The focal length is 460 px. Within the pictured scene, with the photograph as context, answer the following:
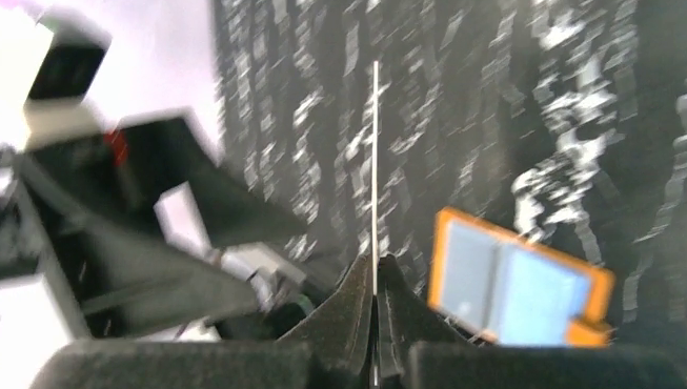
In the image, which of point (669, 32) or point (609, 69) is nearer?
point (669, 32)

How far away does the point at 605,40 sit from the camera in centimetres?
28.1

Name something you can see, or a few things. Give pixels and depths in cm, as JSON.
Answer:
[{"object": "card holder", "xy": [595, 290], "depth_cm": 31.2}, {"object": "orange card", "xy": [542, 293], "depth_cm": 33.6}]

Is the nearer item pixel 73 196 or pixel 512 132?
pixel 73 196

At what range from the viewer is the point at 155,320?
0.744ft

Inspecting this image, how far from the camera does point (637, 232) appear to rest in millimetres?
286

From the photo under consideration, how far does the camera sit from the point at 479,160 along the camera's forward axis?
37.8 cm

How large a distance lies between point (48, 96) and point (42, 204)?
7.3 cm

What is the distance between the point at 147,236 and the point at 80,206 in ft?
0.10

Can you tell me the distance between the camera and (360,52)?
0.47 meters

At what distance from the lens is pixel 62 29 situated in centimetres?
23.7

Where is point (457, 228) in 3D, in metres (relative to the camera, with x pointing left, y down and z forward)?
(-0.102, 0.031, 0.402)

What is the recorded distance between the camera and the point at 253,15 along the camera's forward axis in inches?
24.68

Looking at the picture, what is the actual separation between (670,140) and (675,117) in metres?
0.01

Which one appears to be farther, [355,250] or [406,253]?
[355,250]

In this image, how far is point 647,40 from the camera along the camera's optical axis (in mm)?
262

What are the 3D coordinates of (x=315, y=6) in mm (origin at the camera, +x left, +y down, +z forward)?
(30, -209, 516)

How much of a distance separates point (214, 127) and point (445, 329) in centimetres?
76.9
